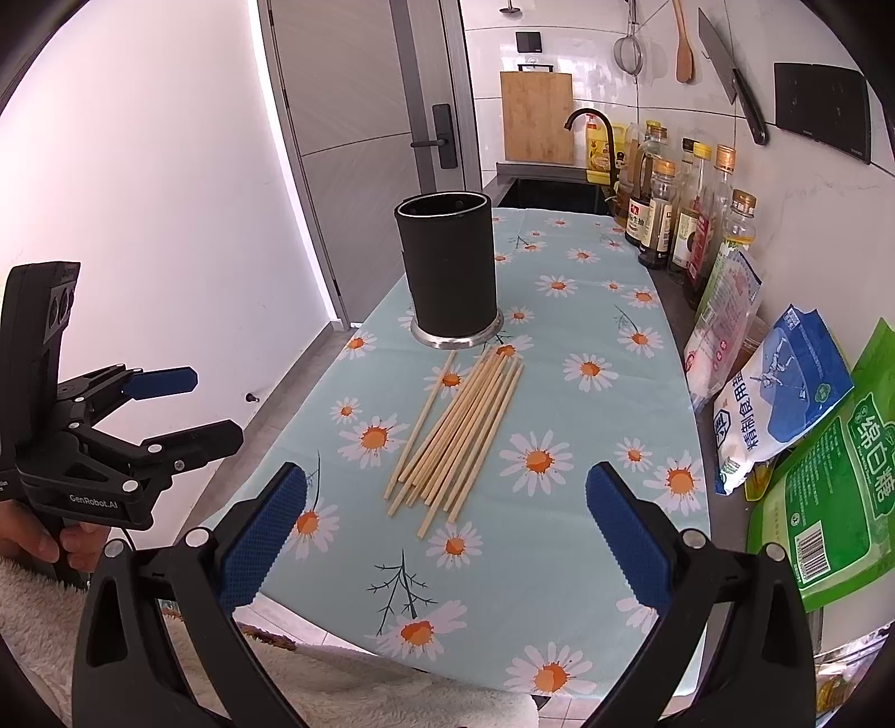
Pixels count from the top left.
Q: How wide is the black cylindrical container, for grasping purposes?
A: 99 mm
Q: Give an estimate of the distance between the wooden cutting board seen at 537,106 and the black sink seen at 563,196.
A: 353 mm
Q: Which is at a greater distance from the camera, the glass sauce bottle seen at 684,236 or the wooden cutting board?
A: the wooden cutting board
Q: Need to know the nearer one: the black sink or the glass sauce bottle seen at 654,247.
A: the glass sauce bottle
